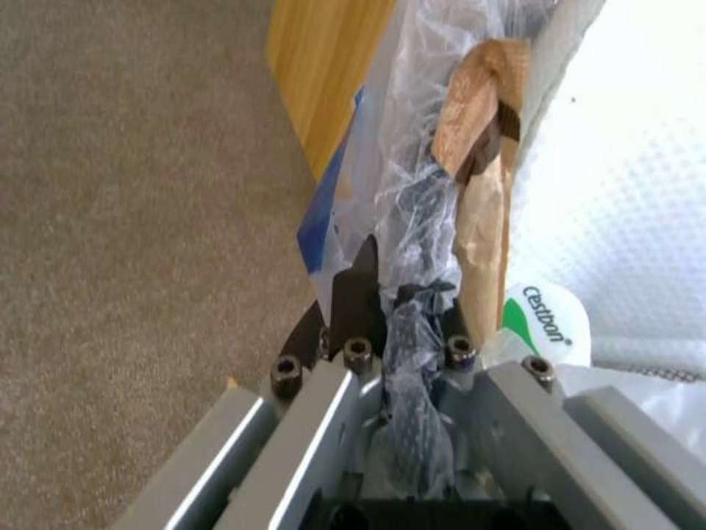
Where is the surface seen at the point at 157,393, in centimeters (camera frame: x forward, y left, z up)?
(36.5, 19.9, -9.6)

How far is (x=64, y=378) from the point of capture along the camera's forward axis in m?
0.338

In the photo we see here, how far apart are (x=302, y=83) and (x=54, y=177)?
34.4 cm

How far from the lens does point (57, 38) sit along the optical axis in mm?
492

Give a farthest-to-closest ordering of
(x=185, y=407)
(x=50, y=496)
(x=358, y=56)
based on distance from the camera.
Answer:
(x=358, y=56) → (x=185, y=407) → (x=50, y=496)

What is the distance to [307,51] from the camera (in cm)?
54.9

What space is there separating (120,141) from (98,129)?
2.8 cm

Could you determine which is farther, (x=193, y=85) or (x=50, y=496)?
(x=193, y=85)

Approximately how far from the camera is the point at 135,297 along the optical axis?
39.4cm

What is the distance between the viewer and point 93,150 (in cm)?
44.6

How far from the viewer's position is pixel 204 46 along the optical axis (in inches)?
23.93

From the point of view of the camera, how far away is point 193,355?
0.395 metres

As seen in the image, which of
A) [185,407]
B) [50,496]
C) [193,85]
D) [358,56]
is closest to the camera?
[50,496]

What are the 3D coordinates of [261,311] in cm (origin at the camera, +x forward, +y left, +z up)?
(44.8, 11.3, -4.0)

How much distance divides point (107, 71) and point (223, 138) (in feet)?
0.556

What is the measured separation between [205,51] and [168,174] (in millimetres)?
221

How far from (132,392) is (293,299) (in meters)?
0.194

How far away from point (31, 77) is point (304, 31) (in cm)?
36.0

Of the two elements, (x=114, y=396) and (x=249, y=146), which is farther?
(x=249, y=146)

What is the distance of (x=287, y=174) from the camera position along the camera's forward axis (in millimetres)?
559

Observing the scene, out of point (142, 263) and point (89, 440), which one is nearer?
point (89, 440)

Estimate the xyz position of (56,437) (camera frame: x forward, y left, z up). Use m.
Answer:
(0.318, 0.265, -0.114)

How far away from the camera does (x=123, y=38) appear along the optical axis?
0.541 meters
